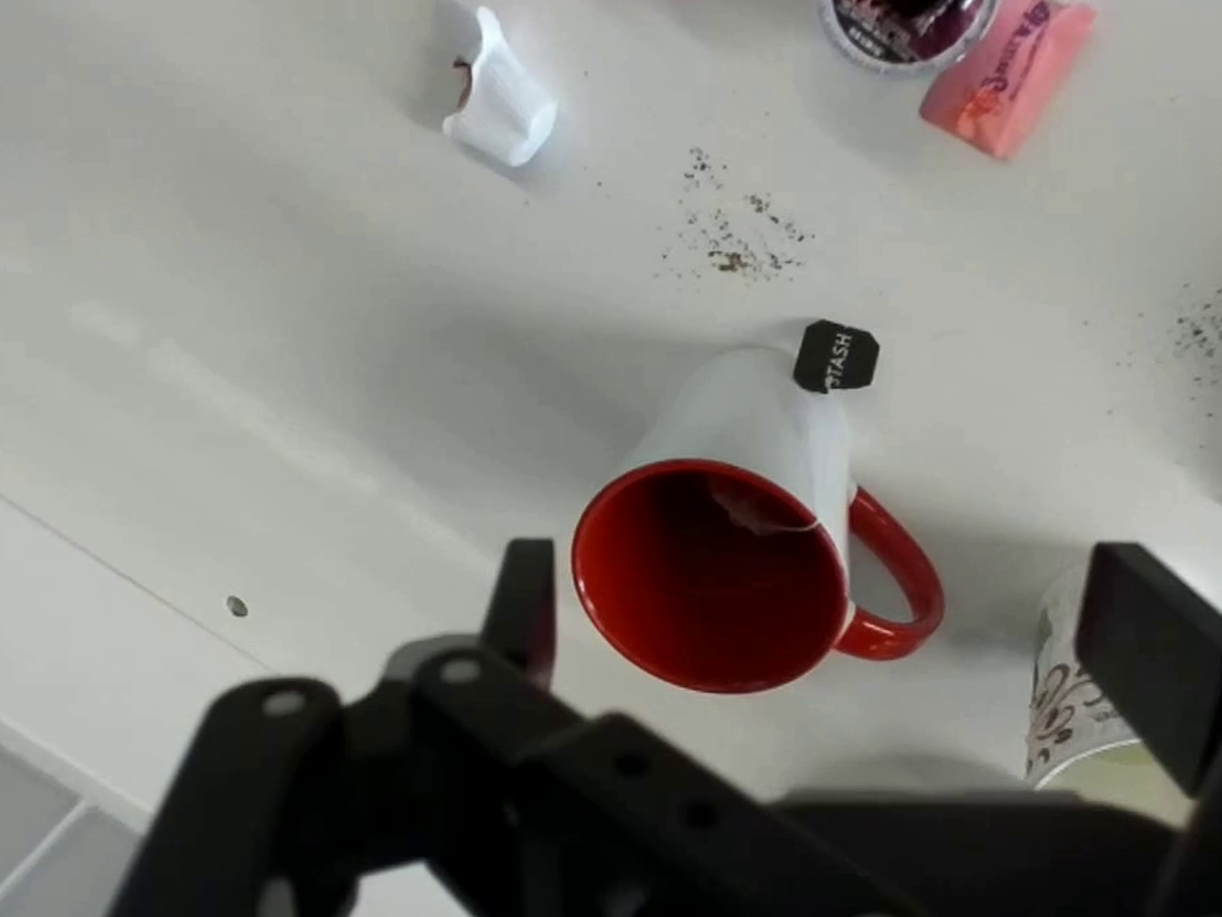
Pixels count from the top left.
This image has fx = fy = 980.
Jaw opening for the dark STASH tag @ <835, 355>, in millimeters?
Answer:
Approximately 30mm.
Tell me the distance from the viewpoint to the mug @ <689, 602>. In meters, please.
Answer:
Approximately 0.346m.
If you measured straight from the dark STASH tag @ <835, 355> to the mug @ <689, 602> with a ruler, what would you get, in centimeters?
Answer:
Approximately 10.7cm.
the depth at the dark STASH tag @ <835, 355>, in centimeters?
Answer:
Approximately 36.5cm.
